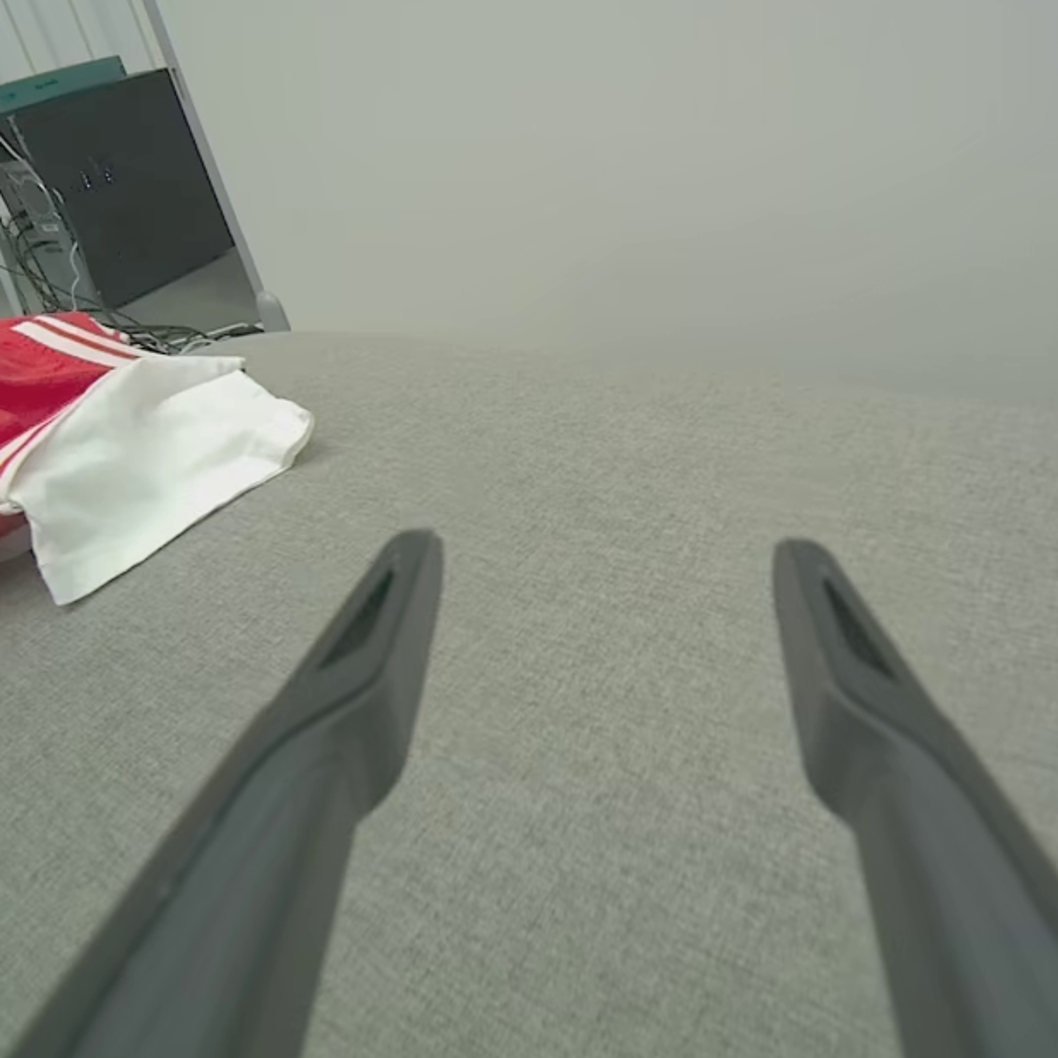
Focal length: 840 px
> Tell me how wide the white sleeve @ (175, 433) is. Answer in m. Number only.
0.072
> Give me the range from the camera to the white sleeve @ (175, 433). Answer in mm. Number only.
366
